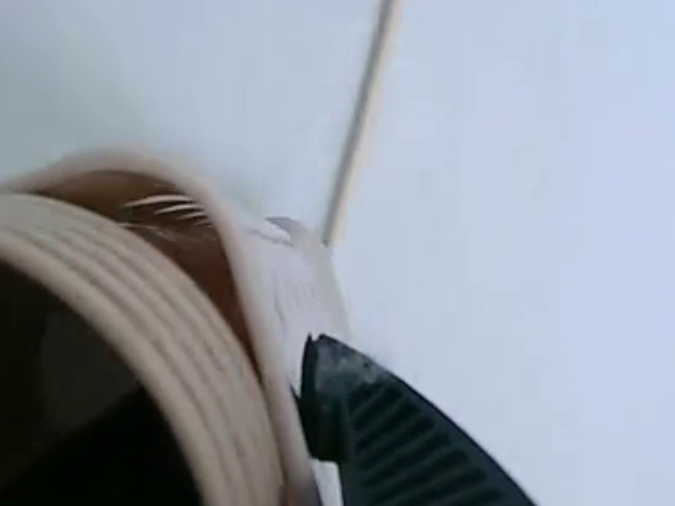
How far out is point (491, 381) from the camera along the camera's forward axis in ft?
0.921

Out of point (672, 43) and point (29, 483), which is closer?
point (29, 483)

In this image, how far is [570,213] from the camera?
29.0 centimetres

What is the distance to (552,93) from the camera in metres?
0.292

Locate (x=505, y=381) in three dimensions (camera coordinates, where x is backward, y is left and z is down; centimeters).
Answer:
(-28.2, -5.8, 4.4)

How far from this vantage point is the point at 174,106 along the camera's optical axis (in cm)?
27.0

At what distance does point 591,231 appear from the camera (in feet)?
0.955

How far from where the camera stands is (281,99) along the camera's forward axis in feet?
0.906

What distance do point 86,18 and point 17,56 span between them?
0.026 metres

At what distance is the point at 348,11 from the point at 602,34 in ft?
0.309

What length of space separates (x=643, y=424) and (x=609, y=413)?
13 millimetres

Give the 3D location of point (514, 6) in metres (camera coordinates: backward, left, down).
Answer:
(-0.292, -0.064, -0.089)

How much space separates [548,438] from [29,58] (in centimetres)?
21.7

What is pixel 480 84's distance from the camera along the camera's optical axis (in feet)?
0.946

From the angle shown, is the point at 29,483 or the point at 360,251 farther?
the point at 360,251

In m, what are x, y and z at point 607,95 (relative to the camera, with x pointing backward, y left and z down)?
(-0.296, -0.098, -0.057)

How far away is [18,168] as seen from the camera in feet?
0.848

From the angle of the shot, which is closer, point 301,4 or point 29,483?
point 29,483

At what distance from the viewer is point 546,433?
28.2cm

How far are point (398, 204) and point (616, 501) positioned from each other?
0.126m

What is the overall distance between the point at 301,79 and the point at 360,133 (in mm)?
28
